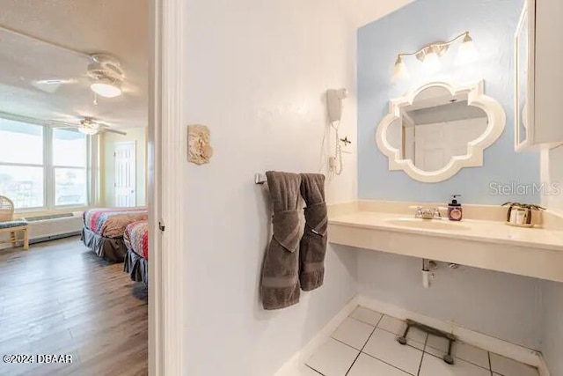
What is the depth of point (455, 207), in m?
1.561
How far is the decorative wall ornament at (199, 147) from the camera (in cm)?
86.0
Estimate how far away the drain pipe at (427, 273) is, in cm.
159.4
